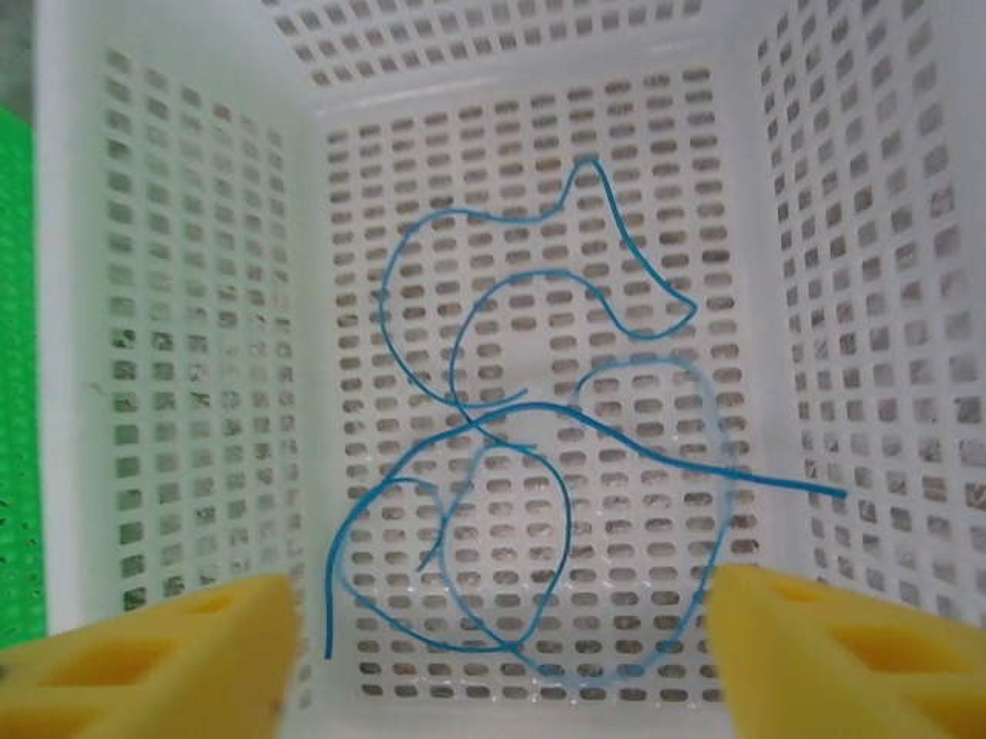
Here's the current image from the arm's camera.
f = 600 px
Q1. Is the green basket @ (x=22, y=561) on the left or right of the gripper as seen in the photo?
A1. left

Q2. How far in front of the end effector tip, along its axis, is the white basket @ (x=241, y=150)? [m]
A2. 0.188

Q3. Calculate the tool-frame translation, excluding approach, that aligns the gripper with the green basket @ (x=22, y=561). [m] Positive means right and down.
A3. [-0.236, 0.141]

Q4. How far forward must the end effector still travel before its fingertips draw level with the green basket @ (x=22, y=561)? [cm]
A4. 15.9

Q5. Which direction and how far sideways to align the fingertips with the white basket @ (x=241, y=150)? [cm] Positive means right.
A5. -10.3

